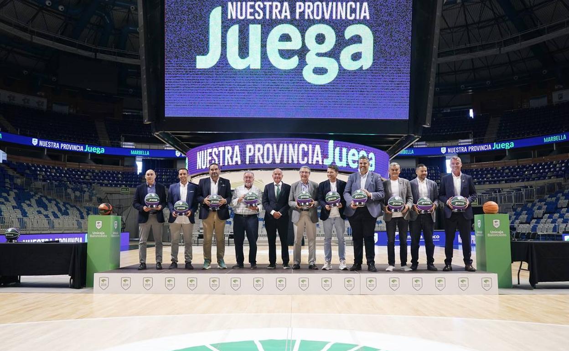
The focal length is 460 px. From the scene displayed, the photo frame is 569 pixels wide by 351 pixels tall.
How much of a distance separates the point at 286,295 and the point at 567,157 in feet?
91.7

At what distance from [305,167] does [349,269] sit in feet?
6.17

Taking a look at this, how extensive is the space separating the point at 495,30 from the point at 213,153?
25050 millimetres

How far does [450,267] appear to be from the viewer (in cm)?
778

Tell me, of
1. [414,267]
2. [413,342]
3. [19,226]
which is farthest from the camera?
[19,226]

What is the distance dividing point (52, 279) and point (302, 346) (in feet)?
22.7

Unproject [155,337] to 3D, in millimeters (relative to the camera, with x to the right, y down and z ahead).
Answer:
(-1252, 1565, 4488)

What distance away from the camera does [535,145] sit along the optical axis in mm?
31094

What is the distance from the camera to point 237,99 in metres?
12.4

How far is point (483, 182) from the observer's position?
1240 inches

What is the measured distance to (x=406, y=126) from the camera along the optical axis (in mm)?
12797

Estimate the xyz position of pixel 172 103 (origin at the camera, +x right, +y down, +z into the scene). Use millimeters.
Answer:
(-3018, -1941, 12445)

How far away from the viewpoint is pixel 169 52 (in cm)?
1215

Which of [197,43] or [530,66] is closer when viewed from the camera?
[197,43]

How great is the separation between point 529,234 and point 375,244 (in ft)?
27.8

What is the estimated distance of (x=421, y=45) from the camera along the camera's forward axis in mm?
12477

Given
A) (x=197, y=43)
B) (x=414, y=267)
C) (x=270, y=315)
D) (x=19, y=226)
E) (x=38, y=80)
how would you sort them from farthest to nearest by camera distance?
1. (x=38, y=80)
2. (x=19, y=226)
3. (x=197, y=43)
4. (x=414, y=267)
5. (x=270, y=315)

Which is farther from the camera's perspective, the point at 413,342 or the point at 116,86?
the point at 116,86

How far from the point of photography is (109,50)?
29922 millimetres

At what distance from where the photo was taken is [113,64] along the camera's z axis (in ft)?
111

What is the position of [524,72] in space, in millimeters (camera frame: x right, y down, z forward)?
(17900, -7681, 34625)

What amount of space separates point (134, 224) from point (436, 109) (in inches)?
1032

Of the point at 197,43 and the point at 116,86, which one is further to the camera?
the point at 116,86
